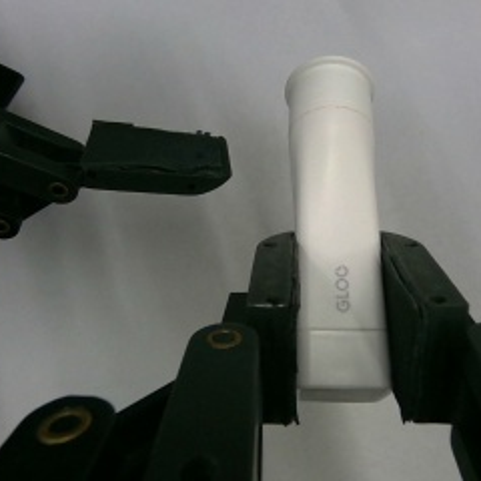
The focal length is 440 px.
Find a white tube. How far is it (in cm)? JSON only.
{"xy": [343, 369], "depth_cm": 7.5}
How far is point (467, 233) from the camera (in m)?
0.196
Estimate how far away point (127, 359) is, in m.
0.175
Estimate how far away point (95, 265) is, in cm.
18.6
